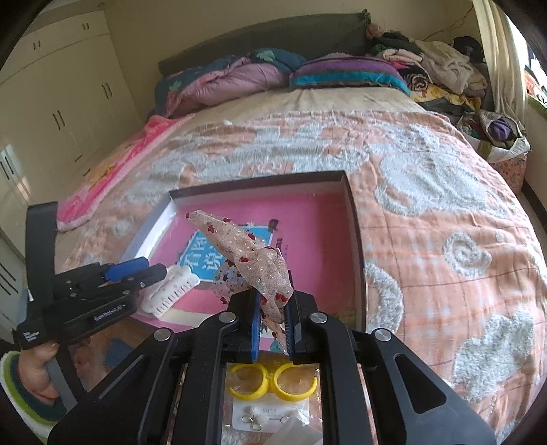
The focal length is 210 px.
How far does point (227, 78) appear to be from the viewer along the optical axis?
101.9 centimetres

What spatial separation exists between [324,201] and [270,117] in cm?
44.6

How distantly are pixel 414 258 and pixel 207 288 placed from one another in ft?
0.772

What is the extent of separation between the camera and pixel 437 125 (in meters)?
0.395

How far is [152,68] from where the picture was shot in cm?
169.1

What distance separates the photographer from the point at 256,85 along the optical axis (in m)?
1.040

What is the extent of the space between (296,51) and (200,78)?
0.952 metres

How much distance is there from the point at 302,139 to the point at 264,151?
9.6 cm

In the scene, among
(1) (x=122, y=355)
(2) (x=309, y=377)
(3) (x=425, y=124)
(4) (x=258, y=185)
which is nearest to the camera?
(2) (x=309, y=377)

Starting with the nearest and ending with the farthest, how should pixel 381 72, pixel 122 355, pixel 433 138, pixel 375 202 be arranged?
pixel 122 355
pixel 375 202
pixel 433 138
pixel 381 72

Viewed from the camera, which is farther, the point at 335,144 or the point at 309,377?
the point at 335,144

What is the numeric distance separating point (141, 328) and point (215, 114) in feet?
3.272

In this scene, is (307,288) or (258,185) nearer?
(307,288)

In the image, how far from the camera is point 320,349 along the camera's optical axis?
6.2cm

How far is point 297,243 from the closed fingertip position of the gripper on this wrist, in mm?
118

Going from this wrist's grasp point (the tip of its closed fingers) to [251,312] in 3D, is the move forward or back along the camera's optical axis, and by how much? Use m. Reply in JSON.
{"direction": "back", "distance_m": 0.049}

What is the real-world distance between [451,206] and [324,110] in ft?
1.712

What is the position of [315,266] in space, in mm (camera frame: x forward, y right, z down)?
(216, 45, 44)

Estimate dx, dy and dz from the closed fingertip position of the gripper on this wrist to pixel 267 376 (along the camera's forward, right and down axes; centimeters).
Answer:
(0.2, -0.5, 8.1)

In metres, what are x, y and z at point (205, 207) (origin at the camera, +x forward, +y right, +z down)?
(0.336, -0.109, -0.028)

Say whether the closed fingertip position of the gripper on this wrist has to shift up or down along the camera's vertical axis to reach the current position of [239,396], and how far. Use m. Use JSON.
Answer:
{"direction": "down", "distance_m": 0.098}

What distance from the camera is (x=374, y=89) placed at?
750 mm

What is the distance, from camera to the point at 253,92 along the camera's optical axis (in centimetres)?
107.2

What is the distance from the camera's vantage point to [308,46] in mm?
1289

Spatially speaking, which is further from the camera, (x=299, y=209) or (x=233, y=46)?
(x=233, y=46)

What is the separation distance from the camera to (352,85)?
0.819 metres

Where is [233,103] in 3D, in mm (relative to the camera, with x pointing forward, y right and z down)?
(1020, -215, -673)
